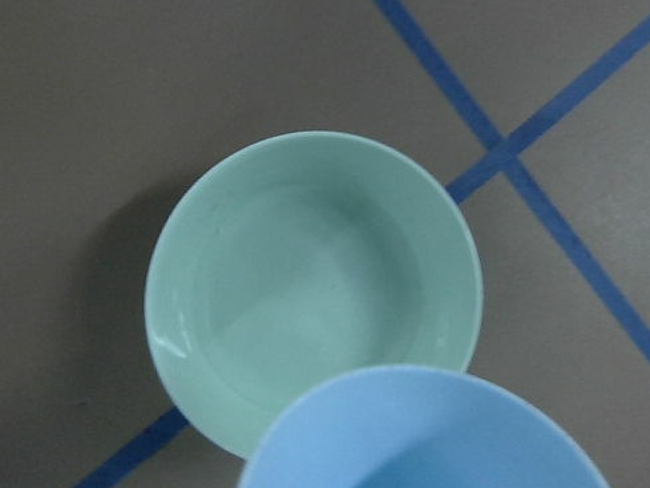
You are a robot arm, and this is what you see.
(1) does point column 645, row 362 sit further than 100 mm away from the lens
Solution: yes
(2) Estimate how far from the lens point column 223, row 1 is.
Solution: 269 mm
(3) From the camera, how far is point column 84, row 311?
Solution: 252 mm
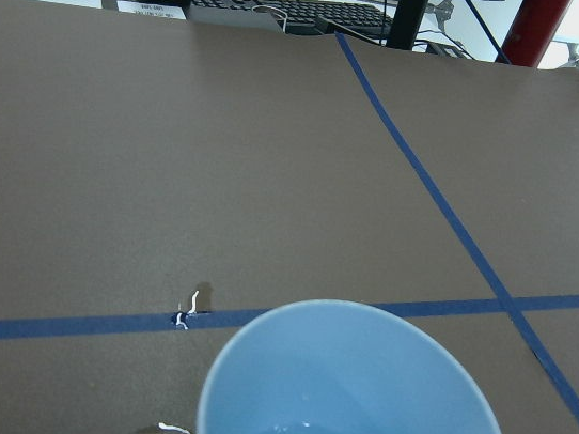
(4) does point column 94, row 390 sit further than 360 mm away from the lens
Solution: no
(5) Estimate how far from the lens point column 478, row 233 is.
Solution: 337 mm
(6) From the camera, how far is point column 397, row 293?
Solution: 276 mm
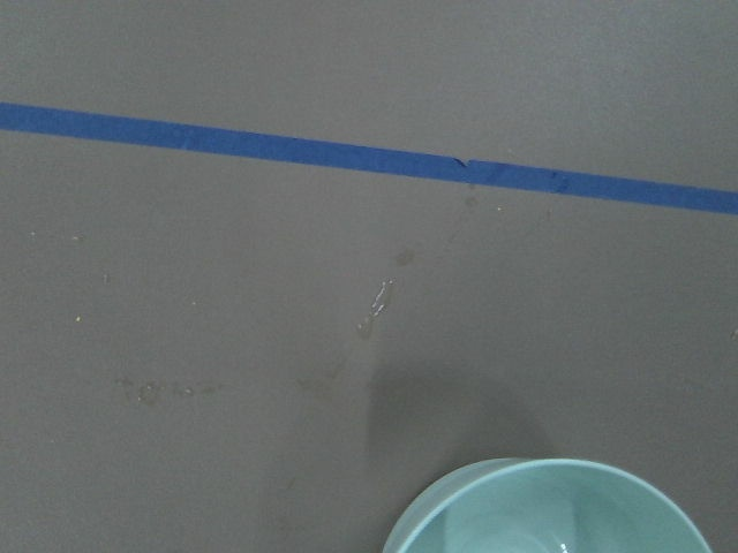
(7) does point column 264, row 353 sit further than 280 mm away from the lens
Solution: no
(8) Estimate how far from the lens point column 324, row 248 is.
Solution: 209 mm
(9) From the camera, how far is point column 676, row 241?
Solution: 229 mm
